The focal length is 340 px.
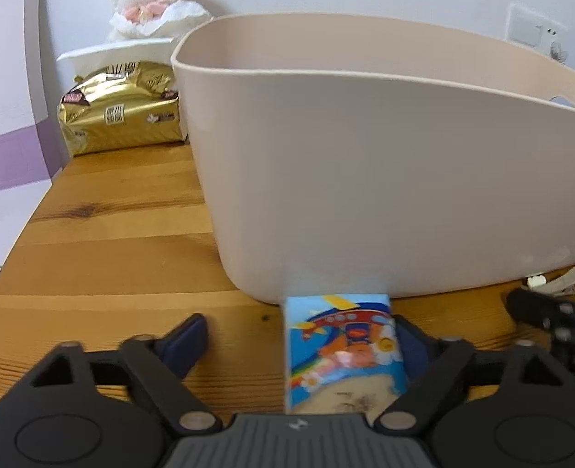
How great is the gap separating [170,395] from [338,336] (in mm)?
78

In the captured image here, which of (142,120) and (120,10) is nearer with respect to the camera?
(142,120)

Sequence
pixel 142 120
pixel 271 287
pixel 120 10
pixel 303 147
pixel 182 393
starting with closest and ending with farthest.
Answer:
pixel 182 393 < pixel 303 147 < pixel 271 287 < pixel 142 120 < pixel 120 10

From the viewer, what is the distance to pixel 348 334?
131mm

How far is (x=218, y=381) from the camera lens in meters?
0.142

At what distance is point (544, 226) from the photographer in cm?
13.0

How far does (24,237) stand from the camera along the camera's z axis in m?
0.215

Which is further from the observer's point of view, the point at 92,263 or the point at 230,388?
the point at 92,263

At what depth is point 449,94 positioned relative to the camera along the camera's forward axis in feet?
0.270

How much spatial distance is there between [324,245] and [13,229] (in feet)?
2.026

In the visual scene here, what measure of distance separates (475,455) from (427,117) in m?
0.085

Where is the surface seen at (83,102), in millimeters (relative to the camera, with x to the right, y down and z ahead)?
(-205, -132, 281)

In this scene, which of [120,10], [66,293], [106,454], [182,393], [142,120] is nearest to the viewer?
[106,454]

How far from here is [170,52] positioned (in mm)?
278

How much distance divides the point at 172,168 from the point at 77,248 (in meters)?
0.108

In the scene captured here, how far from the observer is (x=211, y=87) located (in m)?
0.088

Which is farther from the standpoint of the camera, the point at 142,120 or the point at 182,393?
the point at 142,120

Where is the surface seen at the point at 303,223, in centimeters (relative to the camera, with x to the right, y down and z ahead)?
(0.5, -0.4, 12.0)

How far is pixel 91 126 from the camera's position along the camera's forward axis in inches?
11.17

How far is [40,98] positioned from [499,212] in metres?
0.577

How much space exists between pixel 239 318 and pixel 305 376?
5.8cm

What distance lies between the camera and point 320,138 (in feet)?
0.312

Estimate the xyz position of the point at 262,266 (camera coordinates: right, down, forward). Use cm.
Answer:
(-1.0, 1.3, 14.1)
